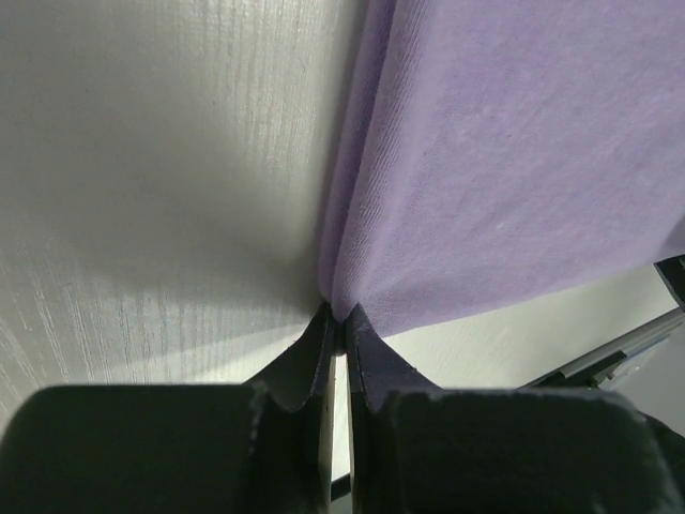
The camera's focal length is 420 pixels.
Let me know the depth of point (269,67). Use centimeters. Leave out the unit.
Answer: 8.3
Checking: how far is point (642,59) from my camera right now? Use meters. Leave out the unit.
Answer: 0.133
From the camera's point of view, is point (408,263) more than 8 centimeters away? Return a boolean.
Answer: true
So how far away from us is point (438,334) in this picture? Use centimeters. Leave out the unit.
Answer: 21.9
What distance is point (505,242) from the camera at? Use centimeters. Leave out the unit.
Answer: 17.0
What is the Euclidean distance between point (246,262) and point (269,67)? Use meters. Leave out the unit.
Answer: 0.051
